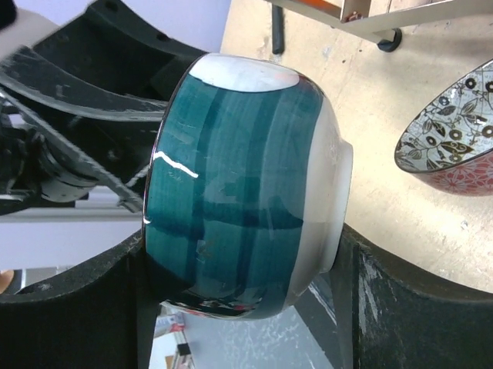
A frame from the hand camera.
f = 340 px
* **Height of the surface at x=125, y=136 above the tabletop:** 9.8 in
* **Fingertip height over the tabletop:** 7.9 in
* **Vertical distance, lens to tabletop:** 10.8 in
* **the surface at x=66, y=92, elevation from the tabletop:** 10.8 in
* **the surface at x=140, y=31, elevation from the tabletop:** 9.4 in
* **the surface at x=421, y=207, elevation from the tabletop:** 0.0 in
